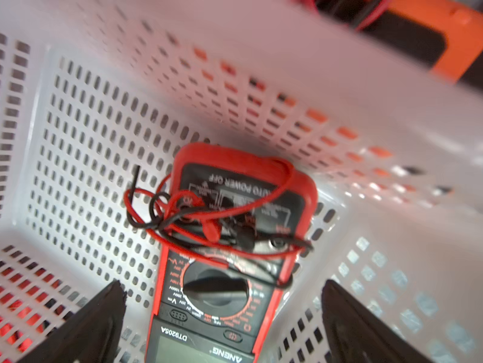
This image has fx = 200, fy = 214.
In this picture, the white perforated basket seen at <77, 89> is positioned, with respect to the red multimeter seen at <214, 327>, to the left.
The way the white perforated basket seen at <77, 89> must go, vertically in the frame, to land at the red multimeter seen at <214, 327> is down.
